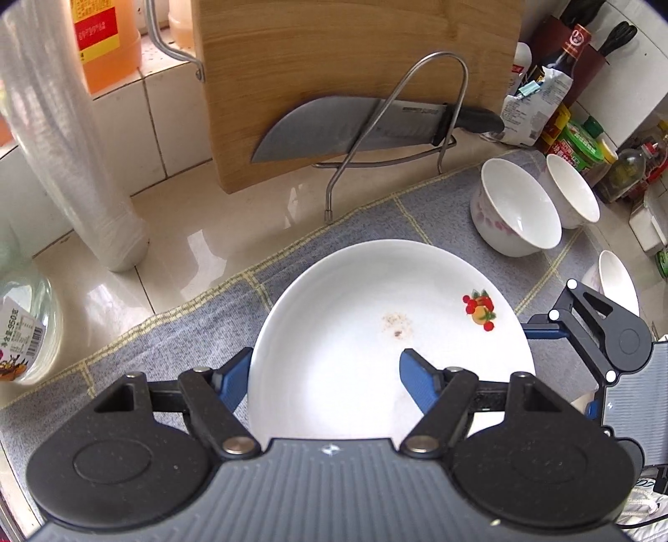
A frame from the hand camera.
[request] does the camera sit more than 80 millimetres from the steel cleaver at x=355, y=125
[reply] Yep.
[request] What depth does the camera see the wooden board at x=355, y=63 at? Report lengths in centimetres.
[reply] 17
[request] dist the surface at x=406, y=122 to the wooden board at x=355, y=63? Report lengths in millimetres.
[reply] 73
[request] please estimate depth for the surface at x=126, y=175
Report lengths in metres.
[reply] 0.21
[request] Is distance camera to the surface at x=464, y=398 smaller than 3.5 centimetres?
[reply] Nope.
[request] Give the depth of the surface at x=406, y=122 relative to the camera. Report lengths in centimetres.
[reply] 22
